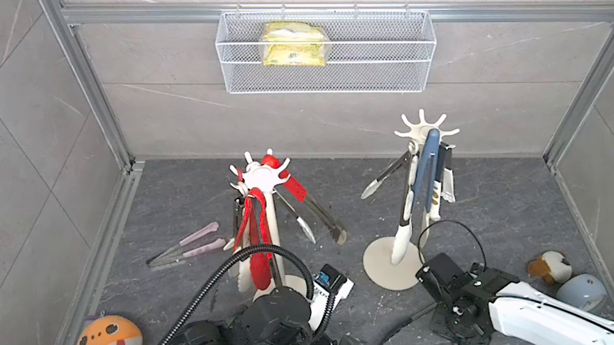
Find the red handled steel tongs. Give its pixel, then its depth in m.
(301, 195), 0.750 m
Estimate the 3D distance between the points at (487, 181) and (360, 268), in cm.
43.9
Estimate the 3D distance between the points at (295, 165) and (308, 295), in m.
0.66
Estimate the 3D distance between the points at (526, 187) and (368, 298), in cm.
54.2
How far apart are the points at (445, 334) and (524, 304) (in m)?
0.23
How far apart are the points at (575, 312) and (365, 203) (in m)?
0.65
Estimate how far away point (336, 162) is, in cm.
123.4
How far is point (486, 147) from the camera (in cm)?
125.7
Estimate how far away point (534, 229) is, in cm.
108.6
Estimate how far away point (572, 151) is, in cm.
121.7
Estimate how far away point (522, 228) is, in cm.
108.6
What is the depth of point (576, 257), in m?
1.04
